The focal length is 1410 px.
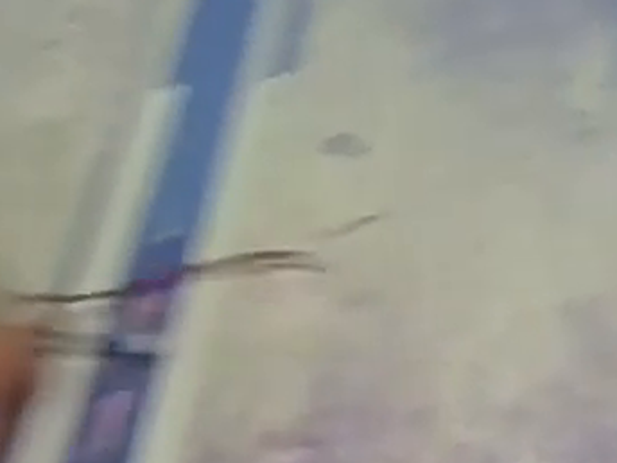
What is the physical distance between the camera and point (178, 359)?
384mm

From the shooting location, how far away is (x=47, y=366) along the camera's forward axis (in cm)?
38.1

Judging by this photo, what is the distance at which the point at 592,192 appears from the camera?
0.40 metres

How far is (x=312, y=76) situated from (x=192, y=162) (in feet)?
0.15

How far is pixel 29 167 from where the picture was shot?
419 mm

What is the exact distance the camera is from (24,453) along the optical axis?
1.215ft

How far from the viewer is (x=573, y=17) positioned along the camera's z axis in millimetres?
436

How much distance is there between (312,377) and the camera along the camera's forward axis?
1.244ft

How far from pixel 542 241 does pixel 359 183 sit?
0.06 m

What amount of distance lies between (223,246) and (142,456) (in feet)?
0.21

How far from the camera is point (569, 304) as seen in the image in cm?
38.6

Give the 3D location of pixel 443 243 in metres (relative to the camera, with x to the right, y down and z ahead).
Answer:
(0.038, 0.003, 0.398)

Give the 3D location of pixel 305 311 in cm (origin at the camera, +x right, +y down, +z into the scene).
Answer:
(-0.1, 2.2, 38.9)

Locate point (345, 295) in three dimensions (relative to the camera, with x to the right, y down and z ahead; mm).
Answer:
(10, 17, 391)

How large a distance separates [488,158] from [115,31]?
0.415ft

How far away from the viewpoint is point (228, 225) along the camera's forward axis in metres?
0.41

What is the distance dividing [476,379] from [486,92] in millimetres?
95

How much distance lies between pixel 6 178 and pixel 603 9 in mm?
190
